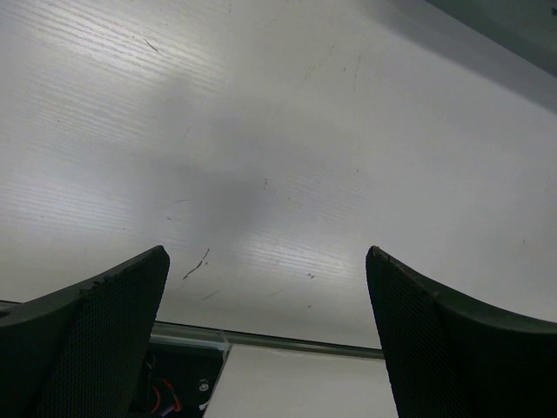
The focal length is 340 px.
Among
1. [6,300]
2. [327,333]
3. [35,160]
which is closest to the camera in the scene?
[35,160]

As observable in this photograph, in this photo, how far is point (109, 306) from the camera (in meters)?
0.097

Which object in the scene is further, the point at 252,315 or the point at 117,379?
the point at 252,315

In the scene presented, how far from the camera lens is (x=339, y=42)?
0.984 feet

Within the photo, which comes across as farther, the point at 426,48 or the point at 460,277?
the point at 460,277

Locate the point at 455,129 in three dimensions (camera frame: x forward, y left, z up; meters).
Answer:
(0.364, -0.190, 0.089)

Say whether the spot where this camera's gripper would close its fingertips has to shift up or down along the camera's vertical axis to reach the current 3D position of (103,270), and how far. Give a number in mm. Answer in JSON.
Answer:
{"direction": "down", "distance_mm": 36}

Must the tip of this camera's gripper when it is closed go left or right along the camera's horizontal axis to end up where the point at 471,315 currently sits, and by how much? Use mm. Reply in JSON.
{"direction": "right", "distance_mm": 49}

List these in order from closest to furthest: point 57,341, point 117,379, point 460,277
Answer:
point 57,341 → point 117,379 → point 460,277

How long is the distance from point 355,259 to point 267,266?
10.3 centimetres

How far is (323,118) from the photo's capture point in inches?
12.60

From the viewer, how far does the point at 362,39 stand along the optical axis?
305 millimetres

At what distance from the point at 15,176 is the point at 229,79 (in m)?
0.186

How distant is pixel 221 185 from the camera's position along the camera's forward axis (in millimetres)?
315

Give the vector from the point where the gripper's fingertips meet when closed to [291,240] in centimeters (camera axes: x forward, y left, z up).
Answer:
(20.6, -1.9, -1.3)

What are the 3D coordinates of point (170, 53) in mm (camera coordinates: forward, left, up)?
(267, 85, 125)

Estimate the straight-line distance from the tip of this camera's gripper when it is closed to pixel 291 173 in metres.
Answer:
0.189

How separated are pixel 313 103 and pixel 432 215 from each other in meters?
0.198

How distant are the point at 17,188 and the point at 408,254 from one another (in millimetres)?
394

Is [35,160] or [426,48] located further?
[426,48]

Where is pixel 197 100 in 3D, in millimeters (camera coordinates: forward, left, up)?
(284, 67, 93)

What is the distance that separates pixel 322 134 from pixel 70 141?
215 mm

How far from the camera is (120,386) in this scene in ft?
0.342

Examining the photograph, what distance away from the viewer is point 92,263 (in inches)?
12.03

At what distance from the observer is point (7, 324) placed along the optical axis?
0.066m

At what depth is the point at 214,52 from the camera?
0.275 meters

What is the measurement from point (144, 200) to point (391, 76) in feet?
0.839
